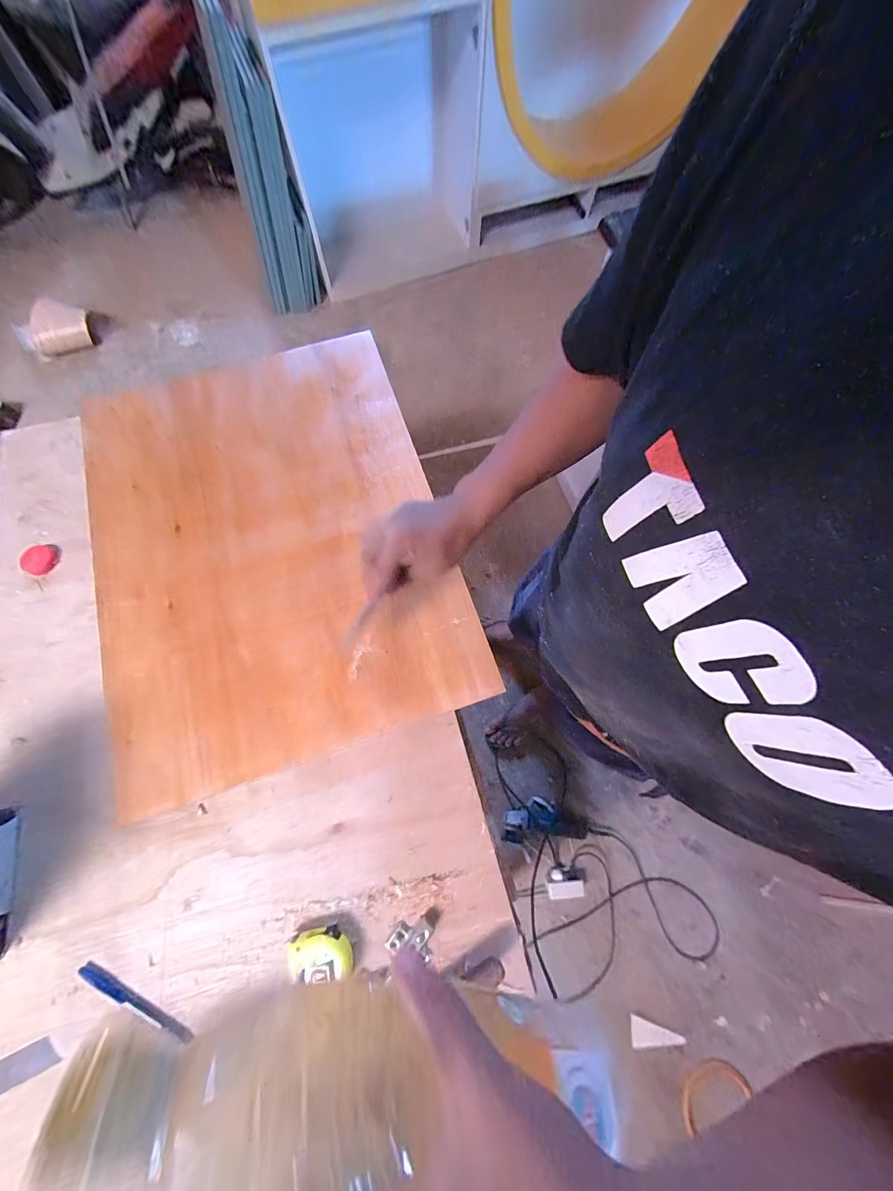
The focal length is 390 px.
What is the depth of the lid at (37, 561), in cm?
59.4
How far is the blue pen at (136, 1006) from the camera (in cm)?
43.5
